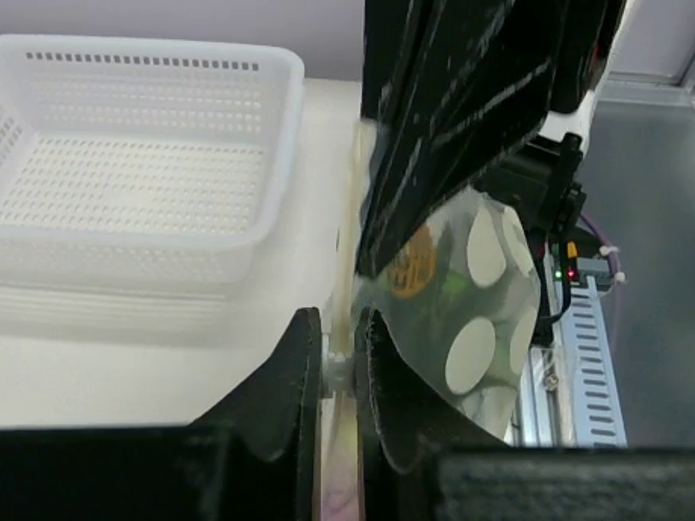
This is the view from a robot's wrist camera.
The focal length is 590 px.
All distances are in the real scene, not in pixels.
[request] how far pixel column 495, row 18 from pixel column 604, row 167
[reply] 571 mm
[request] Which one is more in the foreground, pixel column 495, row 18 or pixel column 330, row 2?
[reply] pixel column 495, row 18
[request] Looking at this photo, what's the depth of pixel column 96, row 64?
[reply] 612 mm
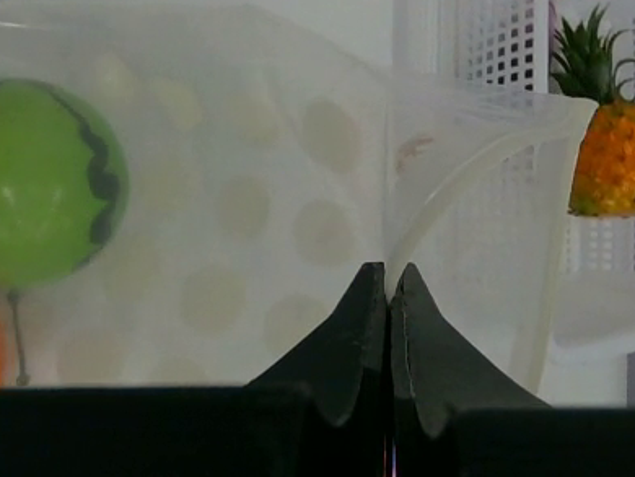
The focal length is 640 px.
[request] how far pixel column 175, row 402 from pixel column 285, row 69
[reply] 376 mm
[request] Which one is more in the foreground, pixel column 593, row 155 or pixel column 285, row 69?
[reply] pixel column 285, row 69
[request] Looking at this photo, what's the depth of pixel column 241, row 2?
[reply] 376 mm
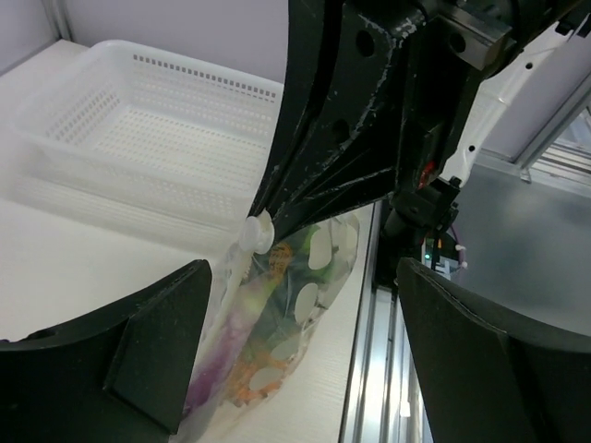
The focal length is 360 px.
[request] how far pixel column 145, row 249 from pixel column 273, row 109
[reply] 314 mm
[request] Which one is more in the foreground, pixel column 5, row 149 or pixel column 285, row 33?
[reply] pixel column 5, row 149
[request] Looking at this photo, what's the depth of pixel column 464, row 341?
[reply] 86 mm
